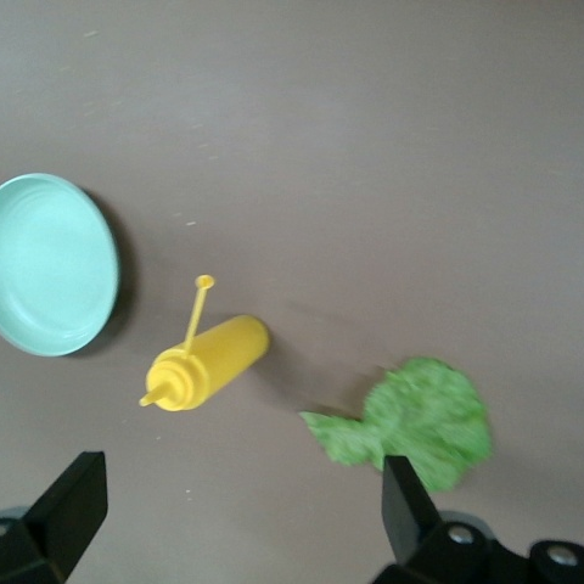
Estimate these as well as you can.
| axial distance tip to the yellow bottle | 17.5 centimeters |
